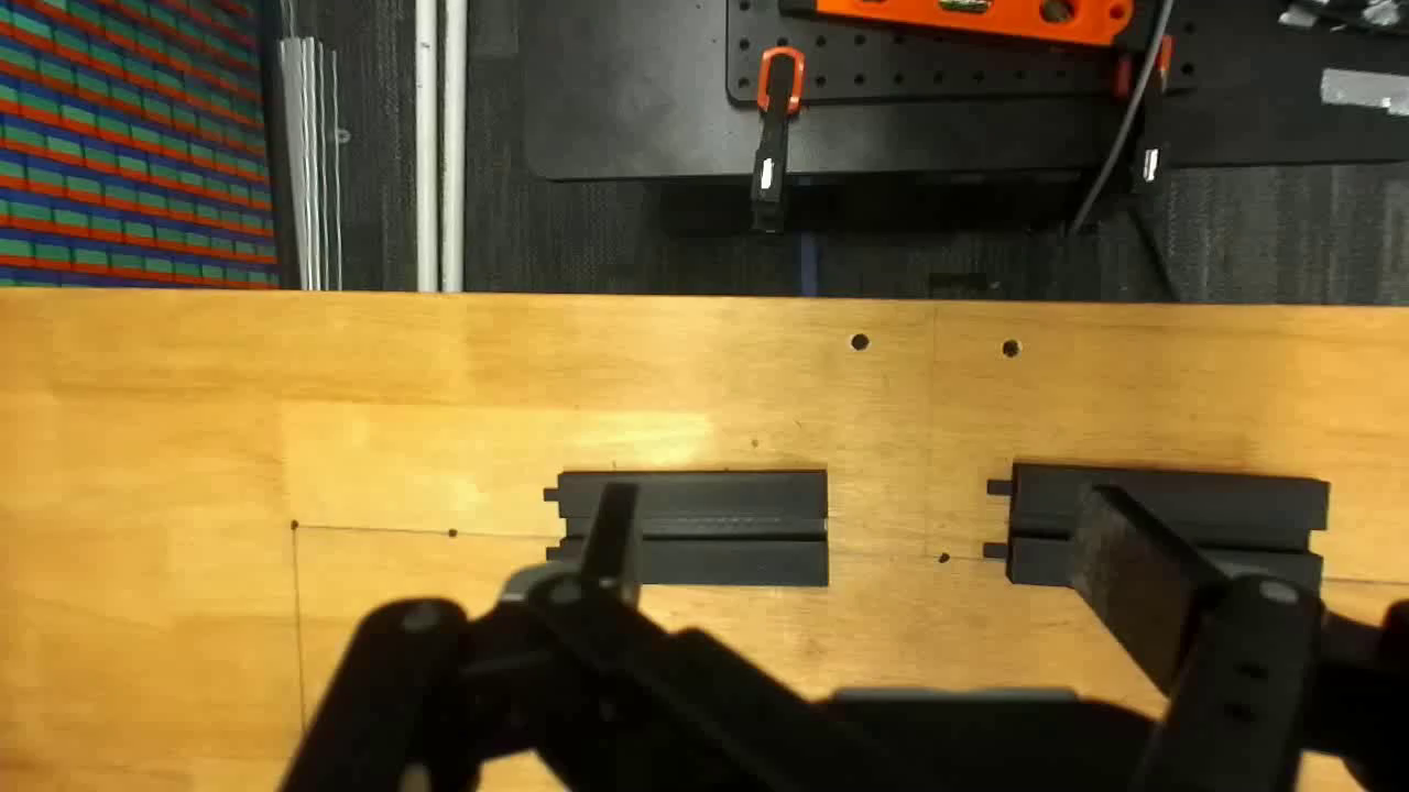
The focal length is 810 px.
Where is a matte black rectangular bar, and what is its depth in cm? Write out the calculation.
Position in the image: (765, 493)
Opposite edges: (545, 496), (826, 494)
Size in pixels = √((826 − 545)² + (496 − 494)²) = 281 px
True size ≈ 16.5 cm
Distance = focal length × true size / size in pixels = 810 × 16.5 / 281 = 47.6 cm
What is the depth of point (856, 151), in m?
0.56
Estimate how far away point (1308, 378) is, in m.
0.42
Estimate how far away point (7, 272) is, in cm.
93.3
